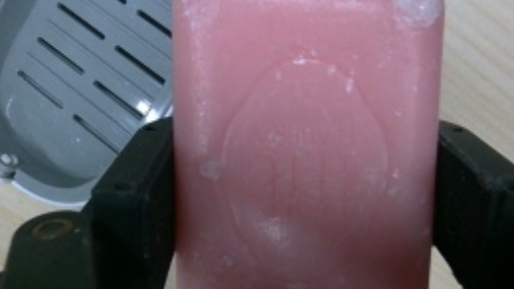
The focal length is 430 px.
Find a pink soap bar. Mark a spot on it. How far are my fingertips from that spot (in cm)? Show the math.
Where the fingertips would meet: at (296, 145), depth ≈ 11.2 cm
Pink soap bar: at (307, 44), depth ≈ 7.7 cm
Ahead = object depth - fingertip depth = 7.7 - 11.2 = -3.5 cm
Right of the fingertips ≈ -0.1 cm
Down from the fingertips ≈ -2.0 cm
Straight-line distance = √(ahead² + right² + down²) = √((-3.5)² + (-0.1)² + (-2.0)²) = 4.0 cm
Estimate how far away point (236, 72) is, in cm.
7.8
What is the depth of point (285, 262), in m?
0.083
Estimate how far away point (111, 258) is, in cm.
7.1
